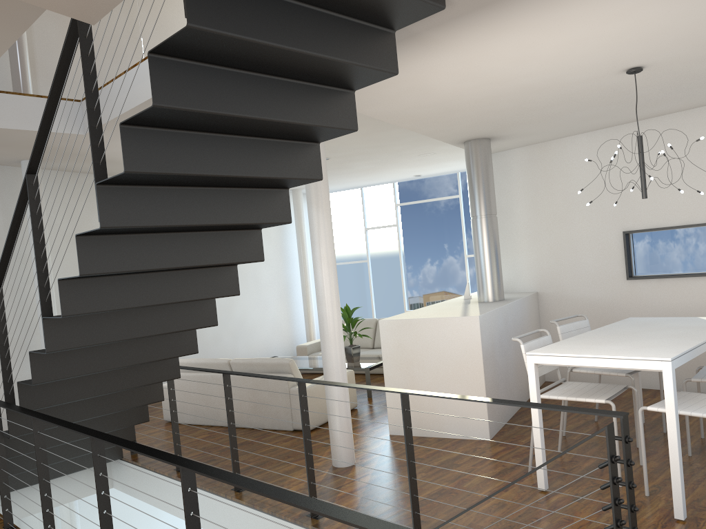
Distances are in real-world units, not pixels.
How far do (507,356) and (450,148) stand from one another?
281cm

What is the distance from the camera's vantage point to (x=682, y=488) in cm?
270

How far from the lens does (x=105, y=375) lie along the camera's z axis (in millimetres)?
3483

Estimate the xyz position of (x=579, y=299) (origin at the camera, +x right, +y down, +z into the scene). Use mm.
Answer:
(2011, 173, 5426)

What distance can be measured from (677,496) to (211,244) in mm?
2390

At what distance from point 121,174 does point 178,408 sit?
12.1 ft

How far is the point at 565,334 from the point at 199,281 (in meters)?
2.41

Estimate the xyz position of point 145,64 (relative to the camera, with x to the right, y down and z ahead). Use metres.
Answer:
(-1.28, -1.33, 3.77)

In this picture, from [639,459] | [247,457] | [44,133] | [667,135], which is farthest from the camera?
[667,135]

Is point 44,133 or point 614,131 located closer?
point 44,133

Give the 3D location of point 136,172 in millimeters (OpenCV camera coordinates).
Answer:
(-754, -376, 2126)

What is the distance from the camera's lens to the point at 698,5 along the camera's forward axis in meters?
2.52

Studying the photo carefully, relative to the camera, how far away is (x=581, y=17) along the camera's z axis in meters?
2.53

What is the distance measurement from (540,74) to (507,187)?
2566 mm

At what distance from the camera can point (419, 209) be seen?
29.5 feet

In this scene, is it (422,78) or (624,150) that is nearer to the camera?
(422,78)

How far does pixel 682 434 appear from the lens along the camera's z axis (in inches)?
152

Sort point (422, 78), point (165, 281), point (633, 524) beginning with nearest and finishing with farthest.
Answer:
point (633, 524)
point (165, 281)
point (422, 78)

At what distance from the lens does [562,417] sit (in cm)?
371

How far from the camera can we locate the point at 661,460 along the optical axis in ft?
11.3

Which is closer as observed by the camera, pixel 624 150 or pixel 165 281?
pixel 165 281

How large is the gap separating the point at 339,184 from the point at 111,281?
240 inches

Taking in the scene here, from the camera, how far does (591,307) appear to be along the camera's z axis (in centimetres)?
535
